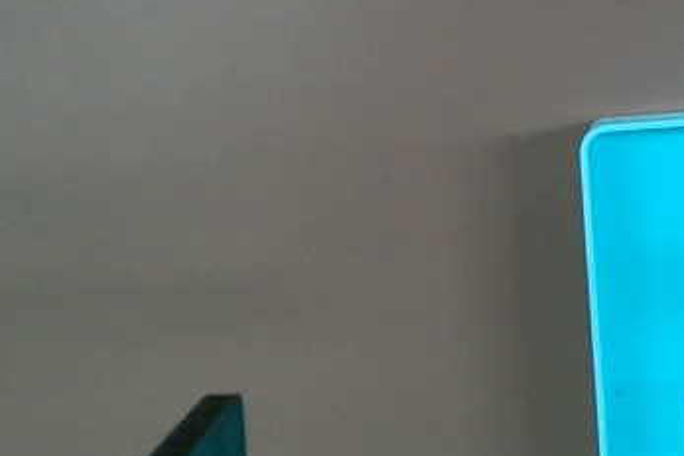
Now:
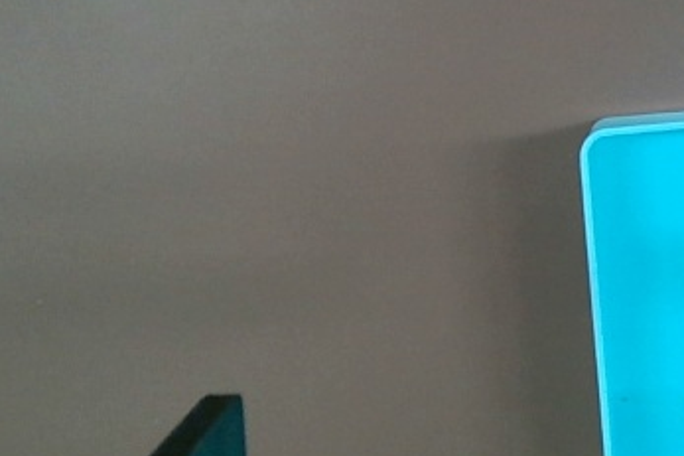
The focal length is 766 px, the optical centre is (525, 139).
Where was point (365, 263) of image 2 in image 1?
[368, 257]
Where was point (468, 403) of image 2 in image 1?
[465, 396]
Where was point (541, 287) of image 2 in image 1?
[538, 282]
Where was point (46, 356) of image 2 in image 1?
[51, 346]
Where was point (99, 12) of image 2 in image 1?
[113, 9]
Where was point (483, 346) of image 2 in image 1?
[482, 340]
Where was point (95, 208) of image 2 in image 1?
[104, 200]
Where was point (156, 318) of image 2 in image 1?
[161, 310]
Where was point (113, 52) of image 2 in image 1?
[125, 48]
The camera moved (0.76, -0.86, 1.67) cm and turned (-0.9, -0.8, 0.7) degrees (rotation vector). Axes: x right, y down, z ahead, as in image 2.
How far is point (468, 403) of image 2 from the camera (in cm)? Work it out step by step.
In image 1: (465, 396)
Lens distortion: small
Corrected for the turn = (465, 396) rotated by (0.9, 0.8, -0.7) degrees = (479, 383)
Shift in y = 383 − 403 = -20 px
Pixels from centre = 383 − 139 = 244 px
Depth = (focal length × move down − pixels from centre × move ahead) ÷ shift = (766 × (-0.86) − 244 × 1.67) ÷ (-20) = (-658.76 − 407.48) ÷ (-20) = -1066.24 ÷ (-20) = 53.3 cm
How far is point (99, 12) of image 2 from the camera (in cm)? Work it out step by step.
In image 1: (113, 9)
Lens distortion: small
Corrected for the turn = (113, 9) rotated by (0.9, 0.8, -0.7) degrees = (124, 3)
Shift in x = 124 − 99 = 25 px
Pixels from centre = 124 − 525 = -401 px
Depth = (focal length × move right − pixels from centre × move ahead) ÷ shift = (766 × 0.76 − (-401) × 1.67) ÷ 25 = (582.16 − (-669.67)) ÷ 25 = 1251.83 ÷ 25 = 50.1 cm
